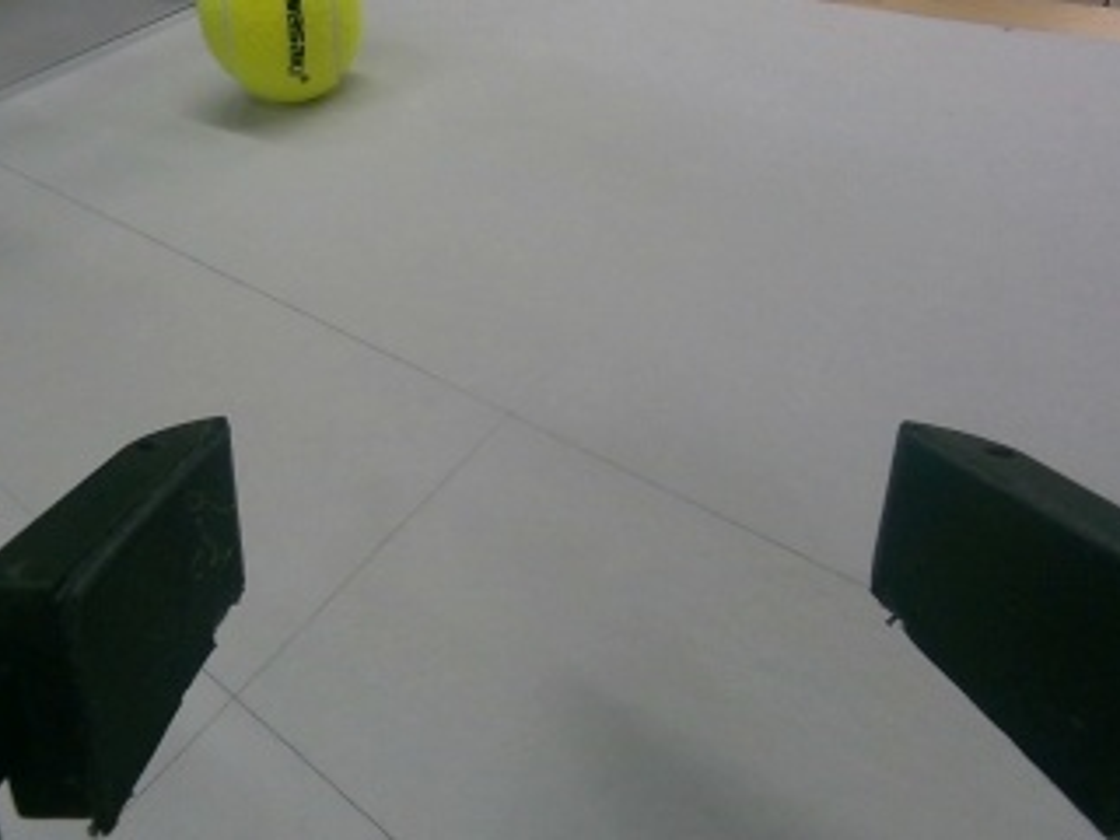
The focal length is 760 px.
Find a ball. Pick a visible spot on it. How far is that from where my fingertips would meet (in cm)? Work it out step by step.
Where the fingertips would meet: at (545, 463), depth: about 11.2 cm
Ball: at (278, 43), depth: about 30.1 cm
Forward = object depth - fingertip depth = 30.1 - 11.2 = 18.9 cm
Right of the fingertips: about -9.1 cm
Down from the fingertips: about -15.6 cm
Straight-line distance = sqrt(forward^2 + right^2 + down^2) = sqrt(18.9^2 + (-9.1)^2 + (-15.6)^2) = 26.1 cm
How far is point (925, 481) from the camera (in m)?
0.086
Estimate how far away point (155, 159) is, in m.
0.314
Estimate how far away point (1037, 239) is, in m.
0.230
